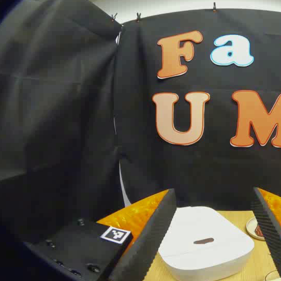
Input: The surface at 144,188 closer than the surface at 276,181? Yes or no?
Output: No
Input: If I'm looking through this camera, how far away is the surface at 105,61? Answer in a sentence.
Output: The picture puts the surface at 105,61 at a depth of 100.1 cm.
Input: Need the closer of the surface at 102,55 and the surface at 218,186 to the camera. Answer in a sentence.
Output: The surface at 102,55 and the surface at 218,186 differ in depth, and the closer of them is the surface at 218,186.
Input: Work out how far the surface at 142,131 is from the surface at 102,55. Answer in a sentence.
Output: The surface at 102,55 lies at a distance from the surface at 142,131 of about 63.3 cm.
